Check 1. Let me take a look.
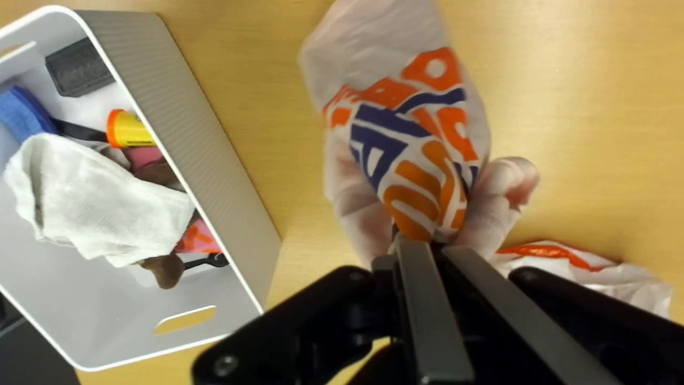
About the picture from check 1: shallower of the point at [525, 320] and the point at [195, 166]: The point at [525, 320]
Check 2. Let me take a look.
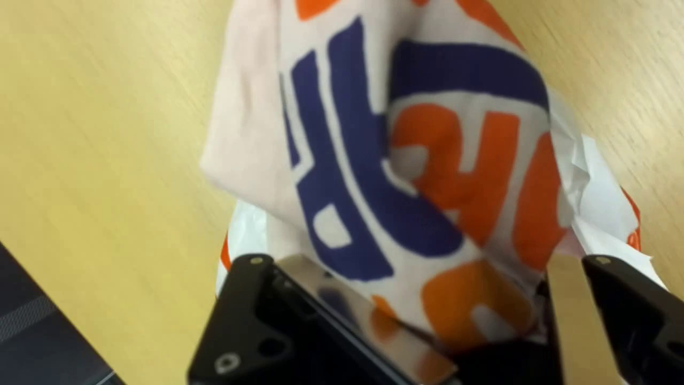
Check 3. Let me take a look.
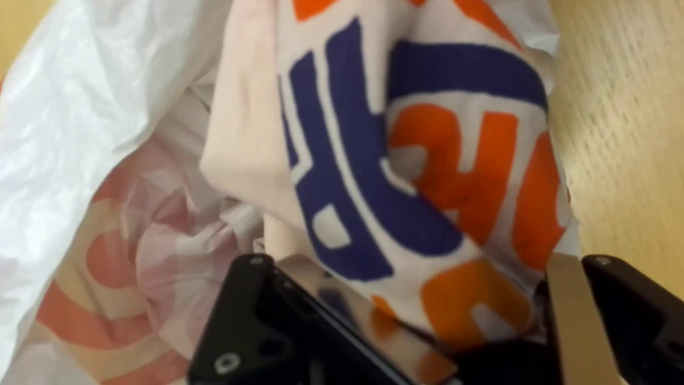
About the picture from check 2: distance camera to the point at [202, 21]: 33.5 cm
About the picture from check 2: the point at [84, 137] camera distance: 40.9 cm
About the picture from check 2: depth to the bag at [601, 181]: 26.3 cm
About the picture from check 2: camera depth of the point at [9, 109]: 42.9 cm
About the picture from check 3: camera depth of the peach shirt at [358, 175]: 8.3 cm
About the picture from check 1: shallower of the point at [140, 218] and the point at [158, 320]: The point at [140, 218]
